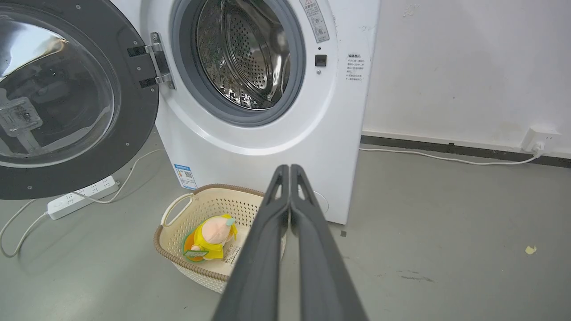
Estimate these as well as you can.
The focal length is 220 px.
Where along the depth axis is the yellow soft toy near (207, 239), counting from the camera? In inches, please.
20.4 in

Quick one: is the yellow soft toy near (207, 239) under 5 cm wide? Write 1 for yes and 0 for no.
0

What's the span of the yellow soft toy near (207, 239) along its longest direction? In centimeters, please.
14.5 cm

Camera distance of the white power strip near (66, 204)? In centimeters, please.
79.5 cm

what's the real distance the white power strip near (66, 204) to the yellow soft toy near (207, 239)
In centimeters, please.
69.8 cm

